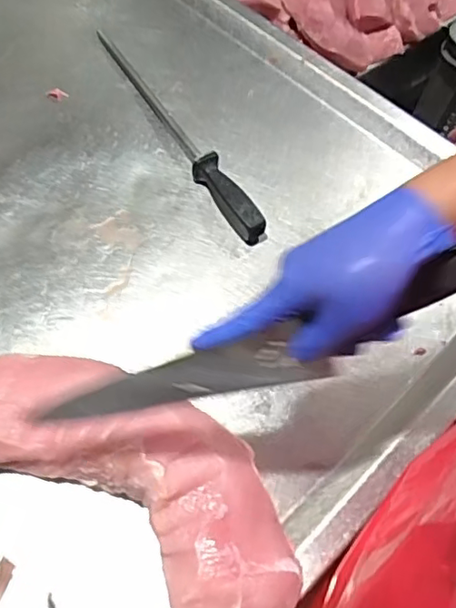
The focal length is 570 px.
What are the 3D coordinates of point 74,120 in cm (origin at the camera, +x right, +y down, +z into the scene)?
(-20.1, -24.1, 73.4)

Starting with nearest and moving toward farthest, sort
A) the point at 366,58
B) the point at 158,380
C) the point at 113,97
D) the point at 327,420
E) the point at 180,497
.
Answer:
the point at 158,380
the point at 180,497
the point at 327,420
the point at 113,97
the point at 366,58

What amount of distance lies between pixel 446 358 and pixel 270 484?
0.235m

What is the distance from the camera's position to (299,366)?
404mm

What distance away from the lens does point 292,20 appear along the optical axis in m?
0.988

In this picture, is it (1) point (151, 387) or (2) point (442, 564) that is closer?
(2) point (442, 564)

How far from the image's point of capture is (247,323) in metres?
0.386

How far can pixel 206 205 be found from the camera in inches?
27.30

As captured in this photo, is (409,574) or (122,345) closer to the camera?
(409,574)

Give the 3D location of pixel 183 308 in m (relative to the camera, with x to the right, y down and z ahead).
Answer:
(-0.049, 0.005, 0.619)

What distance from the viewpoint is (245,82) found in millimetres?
794

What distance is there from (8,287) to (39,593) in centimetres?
30.8

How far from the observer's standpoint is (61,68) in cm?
76.1

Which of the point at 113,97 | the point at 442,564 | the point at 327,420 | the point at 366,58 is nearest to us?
the point at 442,564

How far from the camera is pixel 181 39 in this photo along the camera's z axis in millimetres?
812

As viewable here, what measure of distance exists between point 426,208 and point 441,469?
16.2 centimetres

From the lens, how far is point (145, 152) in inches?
28.61

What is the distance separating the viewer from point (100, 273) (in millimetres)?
636

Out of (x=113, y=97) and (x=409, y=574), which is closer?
(x=409, y=574)

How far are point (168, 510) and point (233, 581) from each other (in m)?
0.075

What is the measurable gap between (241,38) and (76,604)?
2.425 feet

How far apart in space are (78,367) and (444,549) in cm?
36.1

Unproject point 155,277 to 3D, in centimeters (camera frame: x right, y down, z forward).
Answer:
(-8.1, -3.0, 63.6)
